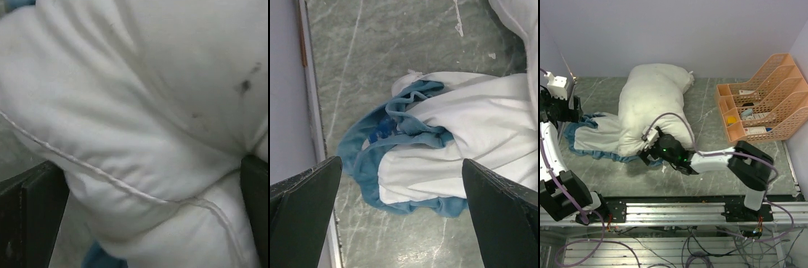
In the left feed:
what's the real distance the point at <172, 251> to the pillow at <205, 77>
Answer in centimetres. Answer in a sentence.
The actual distance between the point at <172, 251> and the pillow at <205, 77> is close to 7.5 centimetres.
How far off is the pillow at <205, 77> from whoever took this picture? Answer in centimetres. Answer in a sentence.
The z-distance from the camera to the pillow at <205, 77> is 10.4 centimetres.
i need the depth for the point at <172, 251>
Answer in centimetres. Answer in a sentence.
The camera is separated from the point at <172, 251> by 12.3 centimetres.
